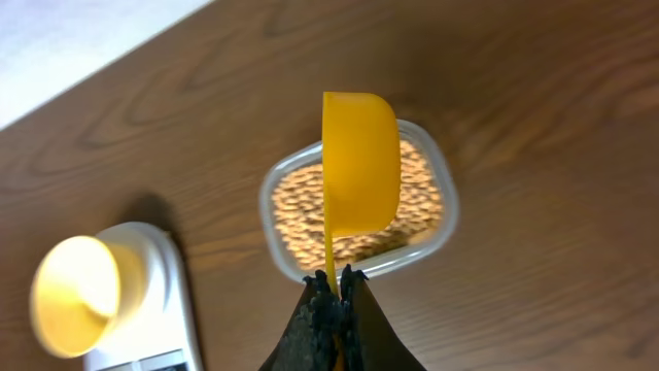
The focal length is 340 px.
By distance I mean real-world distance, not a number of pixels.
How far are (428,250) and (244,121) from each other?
0.270m

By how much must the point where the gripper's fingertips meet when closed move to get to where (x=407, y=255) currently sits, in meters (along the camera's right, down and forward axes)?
(0.063, 0.020, 0.163)

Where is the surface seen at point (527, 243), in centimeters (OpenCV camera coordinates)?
(17.9, 5.3, 29.5)

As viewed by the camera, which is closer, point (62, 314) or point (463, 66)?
point (463, 66)

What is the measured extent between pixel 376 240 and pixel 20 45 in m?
0.522

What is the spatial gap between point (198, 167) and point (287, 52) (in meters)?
0.182

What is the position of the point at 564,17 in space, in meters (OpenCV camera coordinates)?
(0.228, -0.159, 0.316)

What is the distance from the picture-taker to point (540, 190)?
298 millimetres

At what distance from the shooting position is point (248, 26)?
0.434 meters

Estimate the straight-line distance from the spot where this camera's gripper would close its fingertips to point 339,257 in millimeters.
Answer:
192

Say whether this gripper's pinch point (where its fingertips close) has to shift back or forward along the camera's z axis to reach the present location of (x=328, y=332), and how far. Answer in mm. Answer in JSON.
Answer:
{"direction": "back", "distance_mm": 25}

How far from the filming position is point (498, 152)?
315 millimetres

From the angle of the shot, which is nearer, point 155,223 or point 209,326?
point 209,326

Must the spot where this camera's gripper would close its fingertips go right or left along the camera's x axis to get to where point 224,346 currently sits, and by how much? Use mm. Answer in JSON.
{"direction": "left", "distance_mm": 113}

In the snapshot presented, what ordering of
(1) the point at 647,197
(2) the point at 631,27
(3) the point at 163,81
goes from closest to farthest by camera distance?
(1) the point at 647,197
(2) the point at 631,27
(3) the point at 163,81

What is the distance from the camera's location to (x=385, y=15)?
14.79 inches

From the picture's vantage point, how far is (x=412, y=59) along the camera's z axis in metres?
0.357

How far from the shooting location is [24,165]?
53.2cm

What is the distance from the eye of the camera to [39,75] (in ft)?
1.598

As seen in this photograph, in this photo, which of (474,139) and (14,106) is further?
(14,106)

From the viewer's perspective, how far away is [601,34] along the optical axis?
0.304m

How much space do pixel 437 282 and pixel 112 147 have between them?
0.464 meters

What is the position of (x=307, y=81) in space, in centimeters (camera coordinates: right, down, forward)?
(-2.2, -11.9, 39.3)

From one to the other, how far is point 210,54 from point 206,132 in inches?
4.33

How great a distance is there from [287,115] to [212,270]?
20.2 cm

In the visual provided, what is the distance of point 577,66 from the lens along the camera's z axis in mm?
306

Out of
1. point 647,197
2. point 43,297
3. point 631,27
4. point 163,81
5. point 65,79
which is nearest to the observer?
point 647,197
